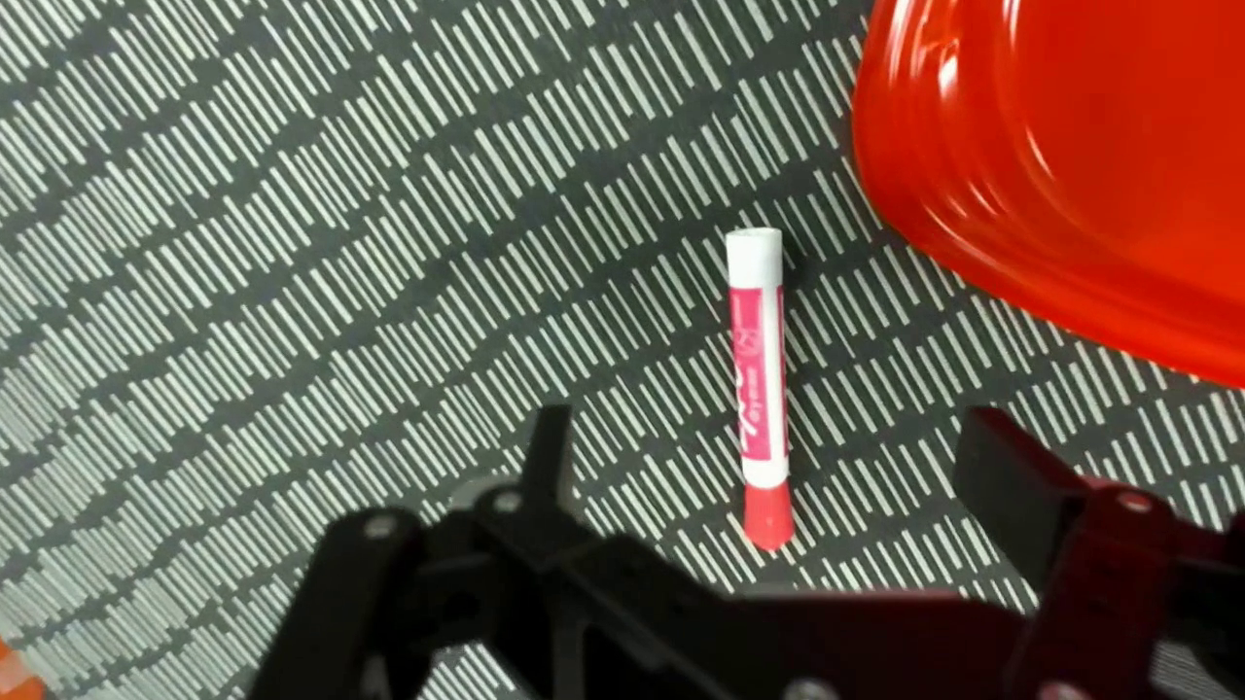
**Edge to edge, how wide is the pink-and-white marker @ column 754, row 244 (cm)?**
~1.6 cm.

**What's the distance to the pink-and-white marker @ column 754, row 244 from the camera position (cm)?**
~23.4 cm.

